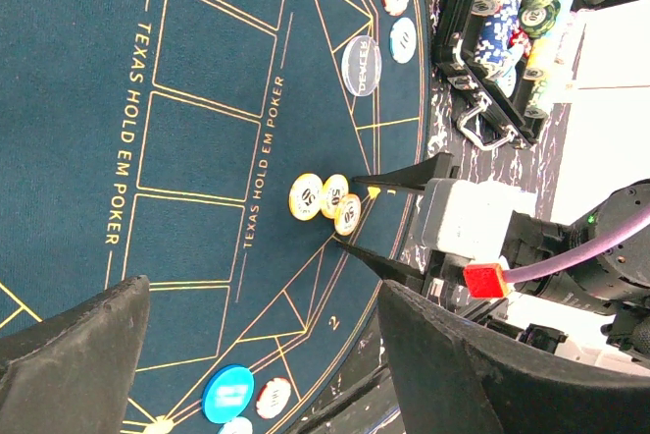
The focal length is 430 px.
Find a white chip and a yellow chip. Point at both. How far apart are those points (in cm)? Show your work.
White chip: at (274, 399), depth: about 39.4 cm
Yellow chip: at (334, 189), depth: about 38.1 cm
Gap across the image: about 20.0 cm
Depth gap = 39.4 - 38.1 = 1.3 cm
Straight-line distance = sqrt(gap across the image^2 + depth gap^2) = sqrt(20.0^2 + 1.3^2) = 20.0 cm
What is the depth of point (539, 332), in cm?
67.7
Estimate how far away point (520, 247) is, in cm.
29.5
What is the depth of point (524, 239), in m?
0.295
